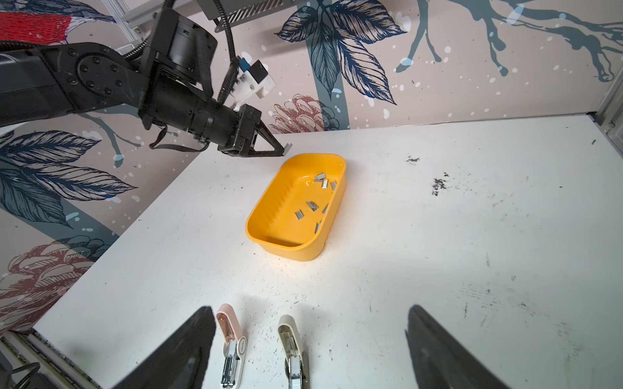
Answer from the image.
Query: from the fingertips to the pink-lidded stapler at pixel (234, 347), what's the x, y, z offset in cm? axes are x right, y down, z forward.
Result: (-11.3, 17.0, 23.4)
